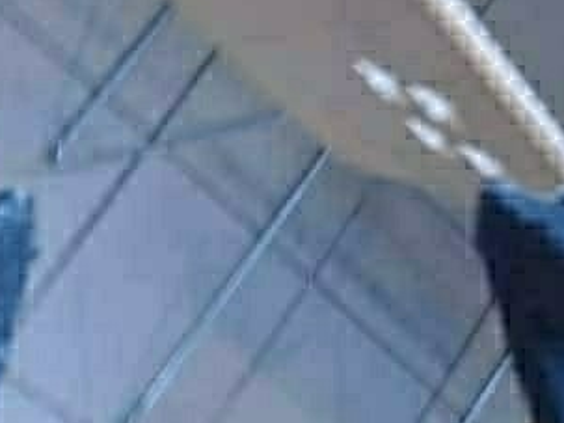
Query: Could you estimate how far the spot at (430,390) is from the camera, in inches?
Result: About 62 inches
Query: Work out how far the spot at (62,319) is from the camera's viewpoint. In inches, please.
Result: About 49 inches
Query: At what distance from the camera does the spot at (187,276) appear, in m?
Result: About 1.33 meters
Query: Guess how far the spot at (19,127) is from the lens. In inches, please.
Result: About 46 inches
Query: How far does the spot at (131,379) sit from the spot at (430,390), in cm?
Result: About 43 centimeters
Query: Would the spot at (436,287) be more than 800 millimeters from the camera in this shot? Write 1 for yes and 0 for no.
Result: 1
